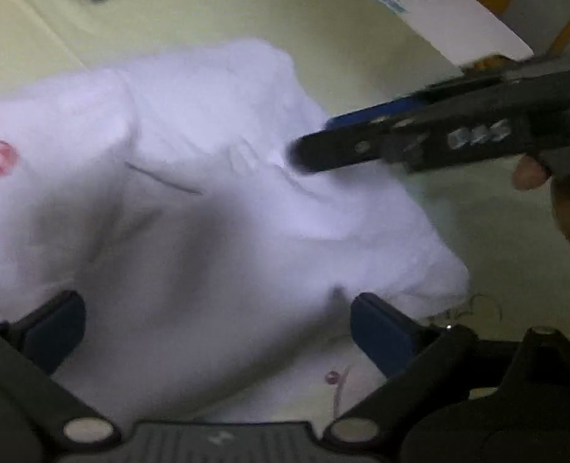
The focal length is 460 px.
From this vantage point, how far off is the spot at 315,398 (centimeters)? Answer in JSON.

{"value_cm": 19.2}

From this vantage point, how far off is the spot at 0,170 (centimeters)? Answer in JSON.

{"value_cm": 16.1}

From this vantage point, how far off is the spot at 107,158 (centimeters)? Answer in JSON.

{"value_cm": 17.2}

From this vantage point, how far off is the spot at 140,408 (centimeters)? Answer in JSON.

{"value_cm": 15.2}

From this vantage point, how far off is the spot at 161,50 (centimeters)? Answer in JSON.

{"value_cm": 28.7}

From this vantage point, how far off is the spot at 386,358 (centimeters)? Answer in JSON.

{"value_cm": 12.3}

